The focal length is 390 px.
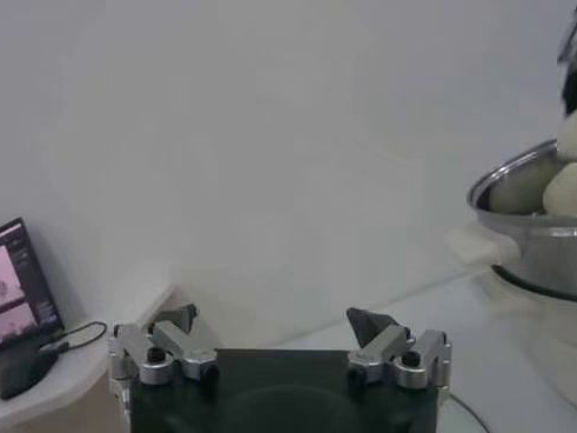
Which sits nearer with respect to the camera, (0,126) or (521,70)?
(521,70)

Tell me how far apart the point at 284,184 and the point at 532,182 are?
0.392 m

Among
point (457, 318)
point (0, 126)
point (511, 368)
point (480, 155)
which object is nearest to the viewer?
point (511, 368)

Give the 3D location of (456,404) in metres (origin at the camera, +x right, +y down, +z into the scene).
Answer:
(0.198, 0.222, 0.470)

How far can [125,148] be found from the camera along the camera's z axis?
2.461 ft

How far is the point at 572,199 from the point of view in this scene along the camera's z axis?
43.9cm

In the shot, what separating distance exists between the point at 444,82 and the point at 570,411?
49.7 cm

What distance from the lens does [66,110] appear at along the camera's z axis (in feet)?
2.444

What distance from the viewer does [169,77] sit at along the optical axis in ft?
2.346

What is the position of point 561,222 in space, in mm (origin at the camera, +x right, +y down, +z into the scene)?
(204, 5, 304)

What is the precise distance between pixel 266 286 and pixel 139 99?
444 mm

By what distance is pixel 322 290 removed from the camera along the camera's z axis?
2.529ft

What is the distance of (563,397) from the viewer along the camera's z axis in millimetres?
427

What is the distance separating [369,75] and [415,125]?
117 mm

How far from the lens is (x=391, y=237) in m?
0.738

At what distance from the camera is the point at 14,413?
0.470m

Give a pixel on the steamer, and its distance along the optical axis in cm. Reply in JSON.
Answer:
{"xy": [572, 254], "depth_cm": 30.8}

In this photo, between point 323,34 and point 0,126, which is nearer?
point 323,34
